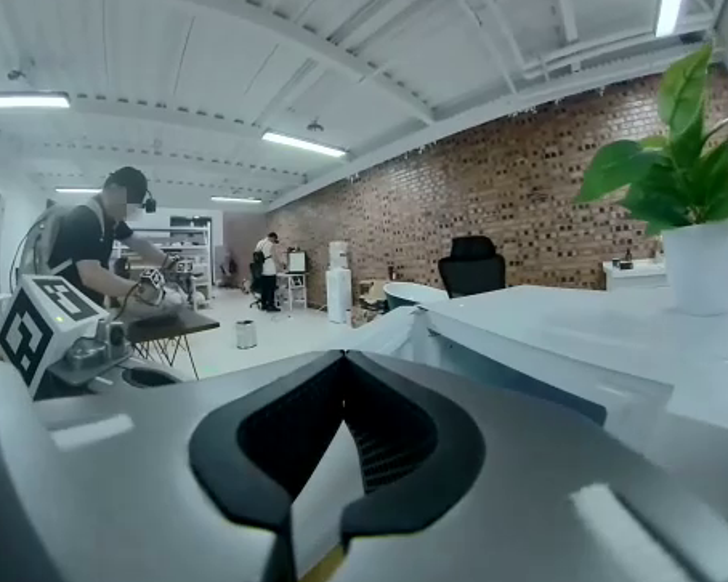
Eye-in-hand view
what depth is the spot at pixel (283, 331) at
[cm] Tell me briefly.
The spot at pixel (283, 331) appears at a camera distance of 344.9 centimetres.
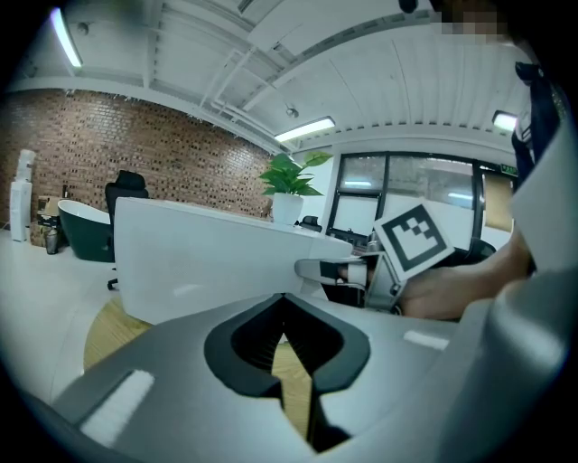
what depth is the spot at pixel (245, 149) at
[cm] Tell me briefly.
The spot at pixel (245, 149) appears at a camera distance of 251.5 centimetres.
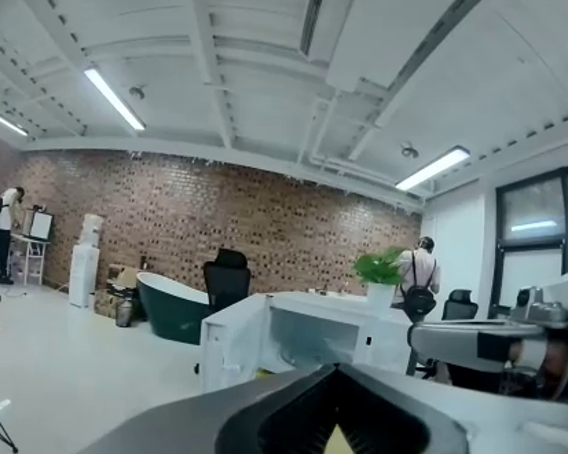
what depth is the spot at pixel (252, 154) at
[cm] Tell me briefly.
The spot at pixel (252, 154) appears at a camera distance of 326.4 centimetres.
